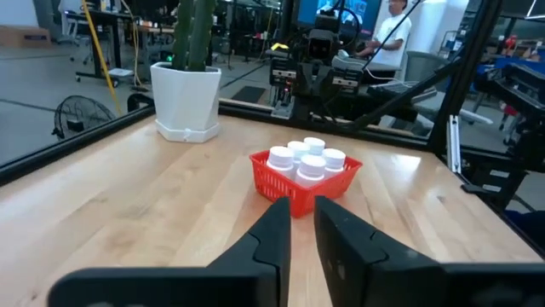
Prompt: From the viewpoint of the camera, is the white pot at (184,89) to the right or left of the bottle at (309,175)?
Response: left

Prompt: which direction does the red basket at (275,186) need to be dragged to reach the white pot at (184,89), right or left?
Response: left

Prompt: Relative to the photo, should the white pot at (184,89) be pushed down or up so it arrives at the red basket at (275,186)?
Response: down

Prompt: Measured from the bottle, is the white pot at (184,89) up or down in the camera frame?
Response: up

